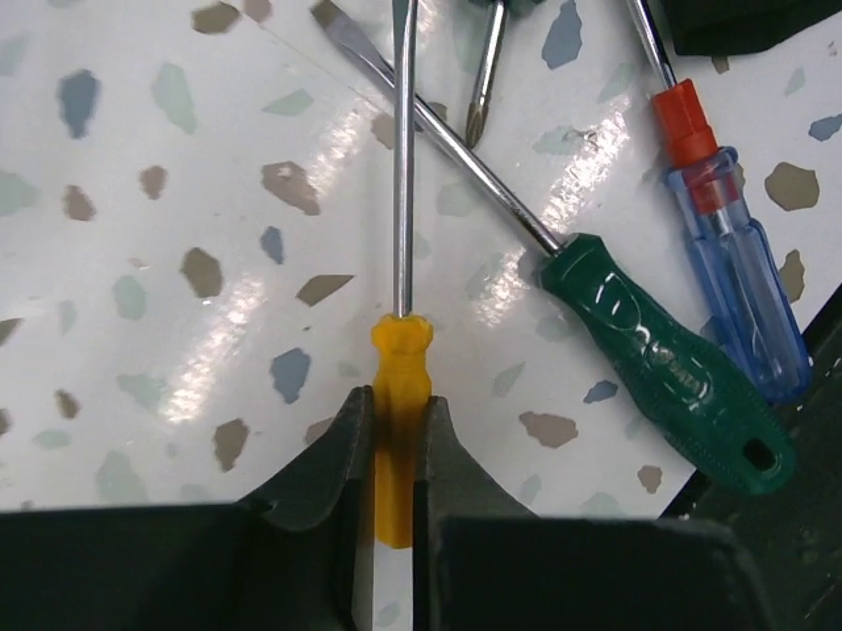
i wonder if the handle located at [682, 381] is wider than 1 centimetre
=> yes
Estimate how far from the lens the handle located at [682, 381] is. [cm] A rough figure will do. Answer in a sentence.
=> The handle located at [682, 381] appears at a camera distance of 15 centimetres.
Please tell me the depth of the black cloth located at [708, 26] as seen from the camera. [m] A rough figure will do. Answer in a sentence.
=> The depth of the black cloth located at [708, 26] is 0.14 metres.
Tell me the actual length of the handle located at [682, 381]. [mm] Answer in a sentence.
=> In real life, the handle located at [682, 381] is about 93 millimetres long.
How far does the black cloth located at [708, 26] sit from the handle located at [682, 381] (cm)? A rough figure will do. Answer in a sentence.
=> The real-world distance between the handle located at [682, 381] and the black cloth located at [708, 26] is approximately 10 centimetres.
